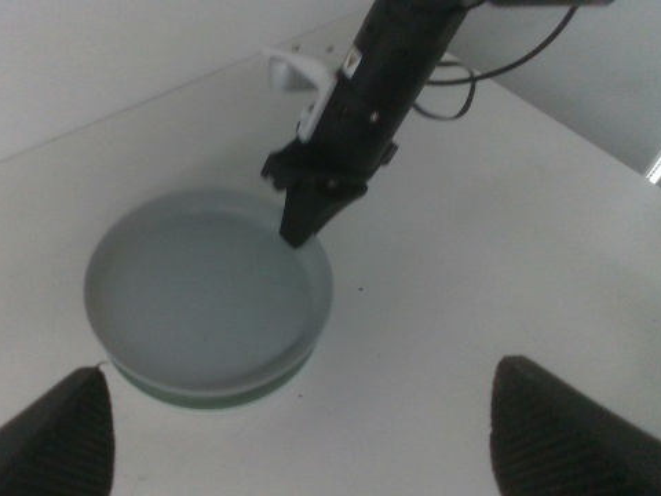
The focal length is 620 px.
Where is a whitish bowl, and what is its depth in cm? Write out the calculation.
Position in the image: (200, 298)
Endpoints: (128, 214), (289, 376)
Span in pixels = √((289 − 128)² + (376 − 214)²) = 228 px
Actual span ≈ 19.7 cm
Distance = focal length × actual span / span in pixels = 620 × 19.7 / 228 = 53.6 cm
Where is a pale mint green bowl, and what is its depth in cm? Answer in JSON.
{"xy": [212, 397], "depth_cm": 47.5}
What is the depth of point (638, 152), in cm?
82.3
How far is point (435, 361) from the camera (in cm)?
53.9
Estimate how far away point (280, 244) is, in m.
0.536
